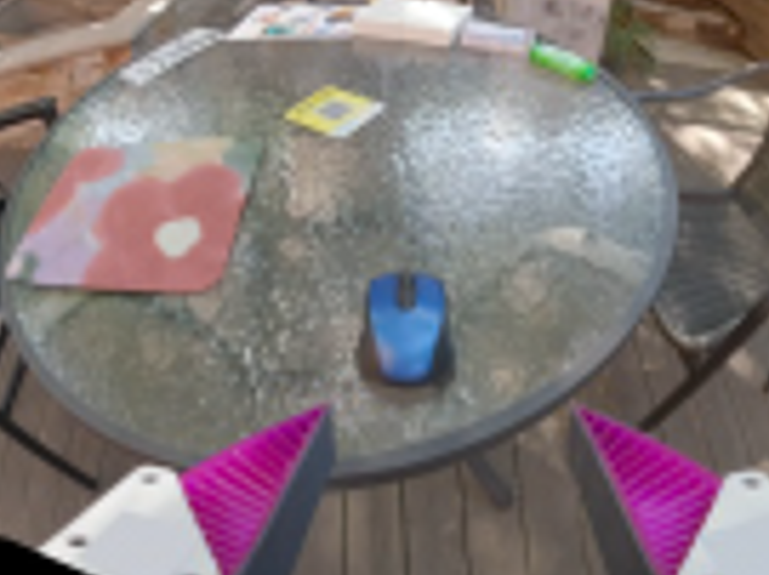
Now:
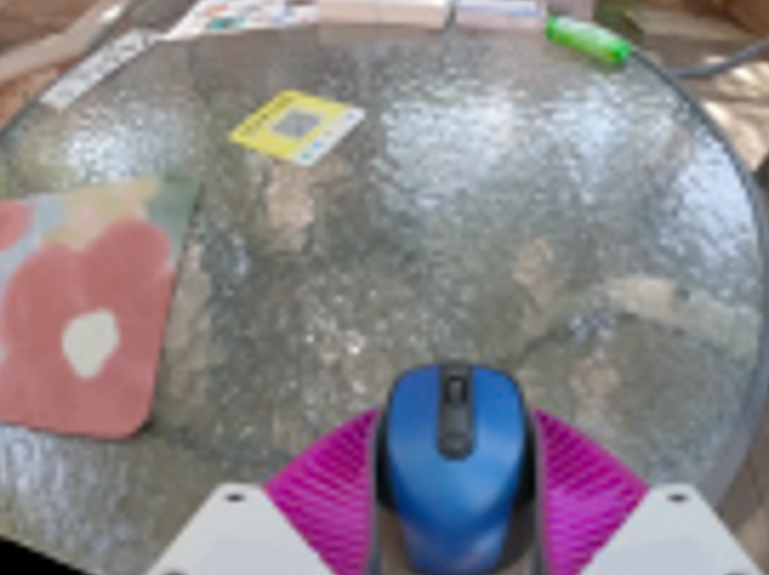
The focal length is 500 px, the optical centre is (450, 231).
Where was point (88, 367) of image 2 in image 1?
[175, 251]
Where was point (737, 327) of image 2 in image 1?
[631, 264]
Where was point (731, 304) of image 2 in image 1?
[629, 249]
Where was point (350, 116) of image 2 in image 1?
[373, 107]
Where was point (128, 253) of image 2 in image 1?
[209, 185]
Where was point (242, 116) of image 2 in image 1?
[293, 102]
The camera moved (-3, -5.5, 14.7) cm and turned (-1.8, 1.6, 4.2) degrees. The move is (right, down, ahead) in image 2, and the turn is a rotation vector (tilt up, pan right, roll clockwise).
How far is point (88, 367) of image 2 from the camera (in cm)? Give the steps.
In image 1: (175, 251)
Lens distortion: too large to triangulate
Depth: about 22.3 cm
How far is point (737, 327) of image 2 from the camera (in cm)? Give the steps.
In image 1: (631, 264)
Lens distortion: too large to triangulate
Depth: about 26.4 cm
